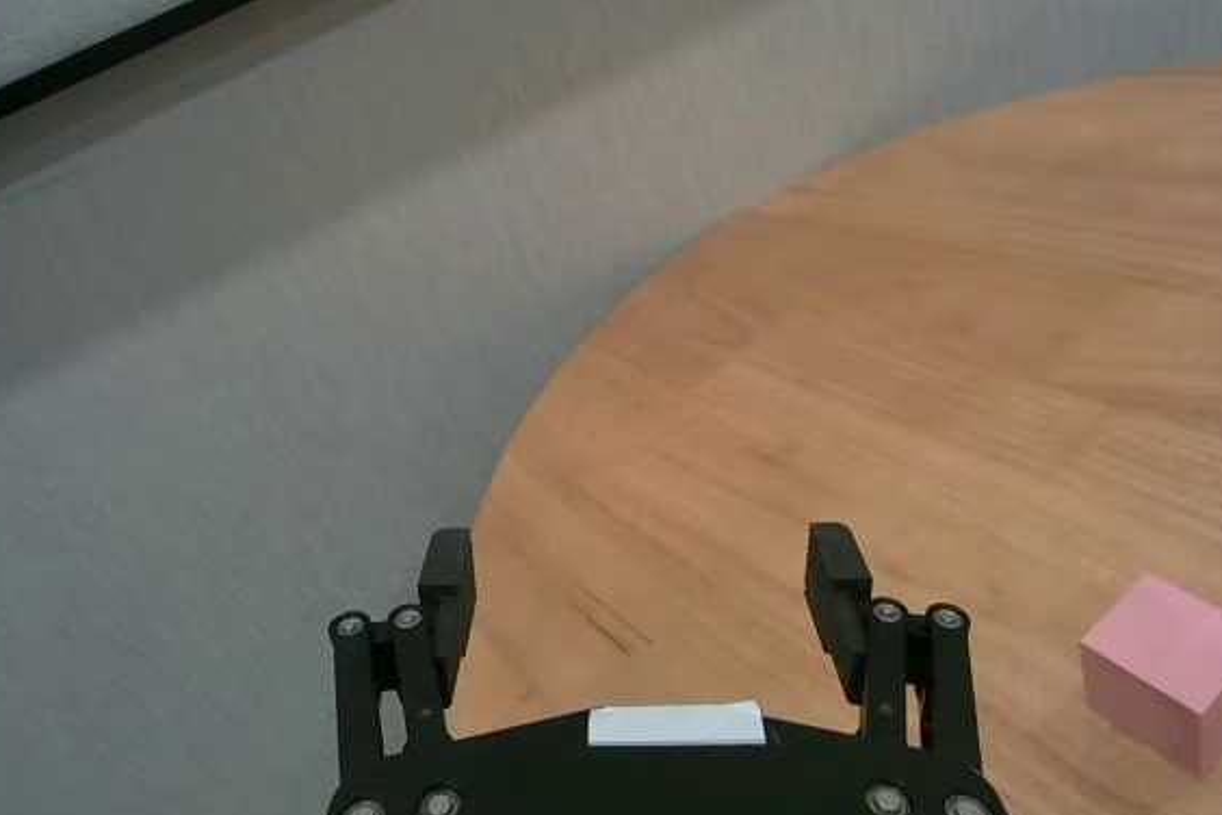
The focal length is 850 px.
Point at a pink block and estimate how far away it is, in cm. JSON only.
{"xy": [1175, 668], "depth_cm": 21.1}
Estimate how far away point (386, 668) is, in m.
0.144
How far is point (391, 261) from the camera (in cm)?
49.6
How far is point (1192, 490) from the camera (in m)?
0.281
